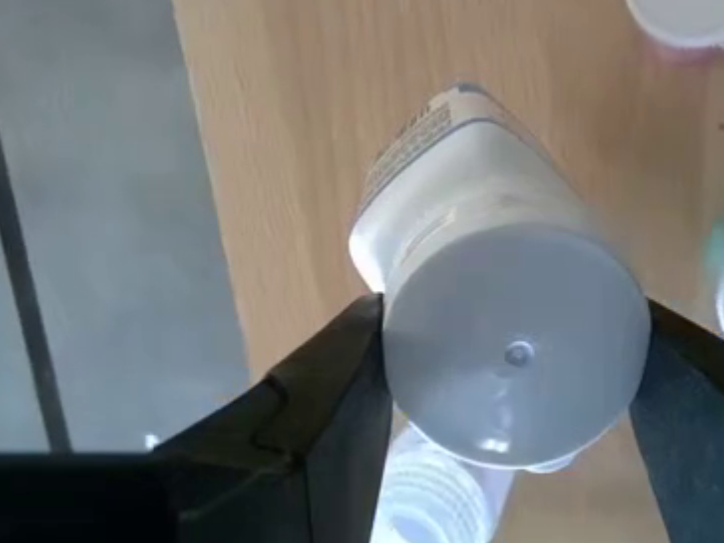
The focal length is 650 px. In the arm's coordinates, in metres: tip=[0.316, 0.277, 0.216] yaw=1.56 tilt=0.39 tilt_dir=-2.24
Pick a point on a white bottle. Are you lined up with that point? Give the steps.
White bottle: at (517, 324)
Where the gripper would land: (521, 329)
Offset right in the picture ≈ 0.004 m
Offset up in the picture ≈ 0.006 m
Picture right, in the arm's axes = (cos(yaw), sin(yaw)) = (cos(1.56), sin(1.56)) = (0.011, 1.000)
Picture up, in the arm's axes = (-sin(yaw), cos(yaw)) = (-1.000, 0.011)
Move = offset right × picture right + offset up × picture up = 0.004 × (0.011, 1.000) + 0.006 × (-1.000, 0.011) = (-0.006, 0.004) m
New position = tip + move = (0.316, 0.277) + (-0.006, 0.004) = (0.310, 0.281) m
Distance to move = √((-0.006)² + 0.004²) = 0.007 m
Lined up (within 0.02 m)? 0.007 < 0.02, so yes
